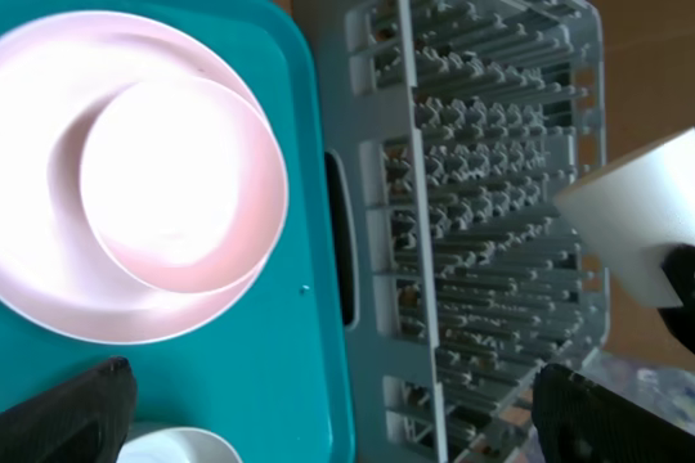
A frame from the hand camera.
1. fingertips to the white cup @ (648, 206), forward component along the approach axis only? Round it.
0.13 m
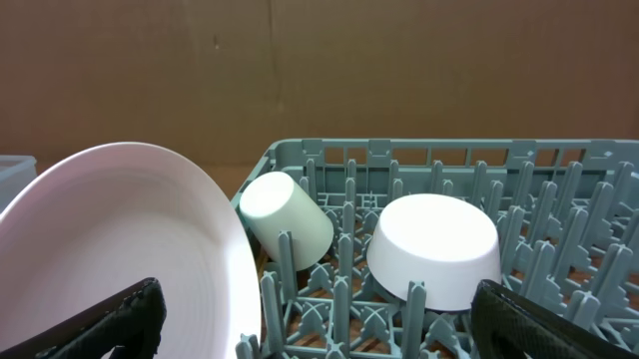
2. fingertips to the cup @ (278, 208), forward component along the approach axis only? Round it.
0.18 m
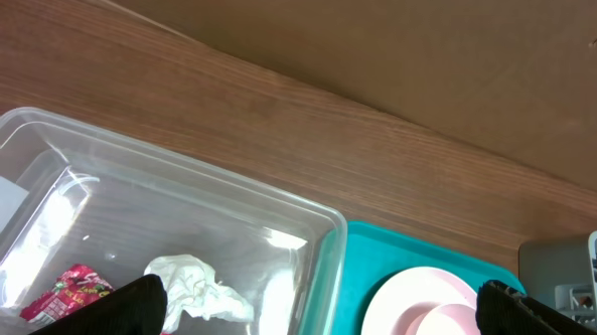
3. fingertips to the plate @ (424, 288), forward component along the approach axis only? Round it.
0.24 m
